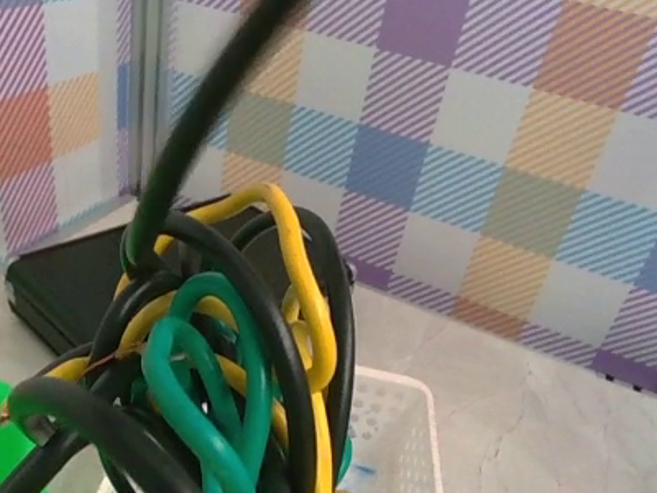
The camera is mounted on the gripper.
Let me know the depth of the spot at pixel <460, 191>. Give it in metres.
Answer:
0.783 metres.
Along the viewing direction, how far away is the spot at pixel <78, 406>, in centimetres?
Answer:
6.4 centimetres.
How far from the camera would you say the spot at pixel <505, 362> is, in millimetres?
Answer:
707 millimetres.
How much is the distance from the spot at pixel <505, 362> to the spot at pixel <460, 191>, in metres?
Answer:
0.206 metres.
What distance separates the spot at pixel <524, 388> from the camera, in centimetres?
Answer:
67.3 centimetres.
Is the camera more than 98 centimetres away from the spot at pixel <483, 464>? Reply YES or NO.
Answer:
NO.
